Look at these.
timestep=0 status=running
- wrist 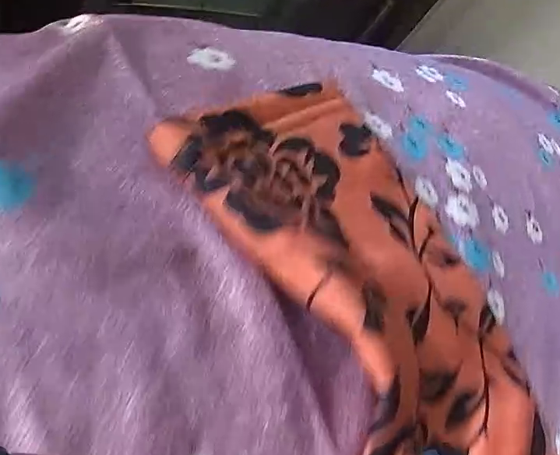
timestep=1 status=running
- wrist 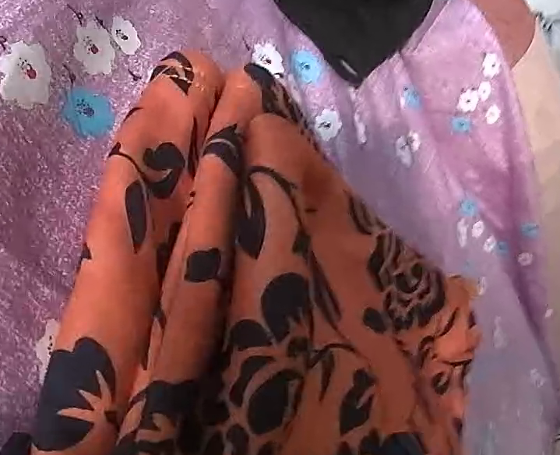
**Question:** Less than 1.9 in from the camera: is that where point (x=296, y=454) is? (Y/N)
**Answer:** N

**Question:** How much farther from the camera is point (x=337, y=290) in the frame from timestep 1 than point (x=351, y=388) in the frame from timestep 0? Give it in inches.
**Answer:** 0.9 in

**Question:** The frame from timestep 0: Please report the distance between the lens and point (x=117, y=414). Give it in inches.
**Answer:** approximately 4.4 in

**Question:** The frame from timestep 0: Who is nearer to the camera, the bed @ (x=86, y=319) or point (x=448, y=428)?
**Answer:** the bed @ (x=86, y=319)

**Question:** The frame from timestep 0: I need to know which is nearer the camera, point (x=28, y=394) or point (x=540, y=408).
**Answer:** point (x=28, y=394)

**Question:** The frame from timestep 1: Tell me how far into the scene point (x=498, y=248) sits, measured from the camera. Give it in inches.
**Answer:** approximately 22.7 in

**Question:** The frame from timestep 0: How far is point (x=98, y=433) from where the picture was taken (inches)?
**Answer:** approximately 4.2 in

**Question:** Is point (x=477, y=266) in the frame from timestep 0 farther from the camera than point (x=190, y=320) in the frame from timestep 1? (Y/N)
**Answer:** Y

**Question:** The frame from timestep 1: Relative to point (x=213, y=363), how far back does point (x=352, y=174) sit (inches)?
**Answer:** approximately 7.9 in

